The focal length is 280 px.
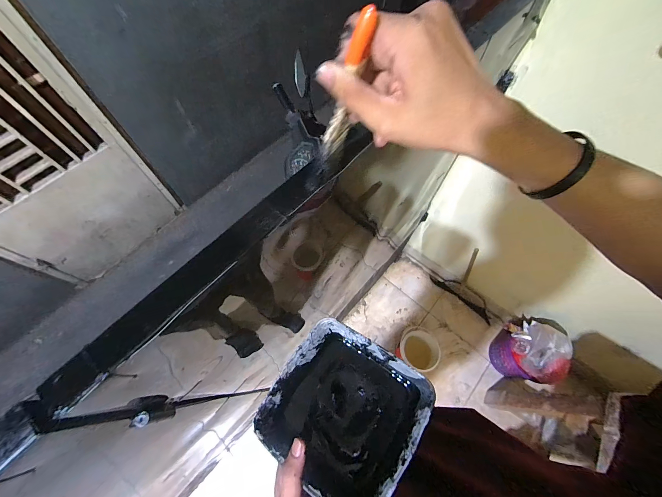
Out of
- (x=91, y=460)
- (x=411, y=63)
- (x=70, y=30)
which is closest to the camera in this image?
(x=411, y=63)

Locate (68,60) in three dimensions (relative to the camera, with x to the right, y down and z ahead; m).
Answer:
(-0.993, -0.711, 1.059)

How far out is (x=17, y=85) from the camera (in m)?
1.023

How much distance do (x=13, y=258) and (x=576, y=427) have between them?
234.4 centimetres

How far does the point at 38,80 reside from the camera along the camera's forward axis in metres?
1.058

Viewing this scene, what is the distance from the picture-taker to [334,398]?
14.92 inches

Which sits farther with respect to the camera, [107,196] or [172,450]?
[107,196]

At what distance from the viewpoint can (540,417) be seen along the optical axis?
1126 millimetres

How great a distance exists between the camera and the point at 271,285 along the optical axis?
4.347ft

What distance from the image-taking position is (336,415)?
370 millimetres

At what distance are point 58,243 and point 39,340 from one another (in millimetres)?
655

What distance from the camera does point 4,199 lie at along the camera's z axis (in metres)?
1.197

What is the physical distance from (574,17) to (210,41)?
1.619 m

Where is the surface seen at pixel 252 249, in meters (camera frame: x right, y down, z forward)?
(-0.355, 0.006, 1.271)

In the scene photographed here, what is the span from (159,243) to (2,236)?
2.394 feet

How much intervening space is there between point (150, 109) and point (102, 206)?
0.595 metres

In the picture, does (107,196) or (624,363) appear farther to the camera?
(107,196)

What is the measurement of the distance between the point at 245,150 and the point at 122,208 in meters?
0.990

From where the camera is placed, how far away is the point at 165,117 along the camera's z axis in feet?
5.026

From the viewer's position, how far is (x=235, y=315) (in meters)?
1.270

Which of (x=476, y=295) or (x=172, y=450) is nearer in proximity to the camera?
(x=172, y=450)

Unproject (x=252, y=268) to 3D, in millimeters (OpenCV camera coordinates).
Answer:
(-362, 94, 1295)

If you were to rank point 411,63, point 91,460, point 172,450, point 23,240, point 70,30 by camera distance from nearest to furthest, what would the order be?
1. point 411,63
2. point 91,460
3. point 70,30
4. point 172,450
5. point 23,240
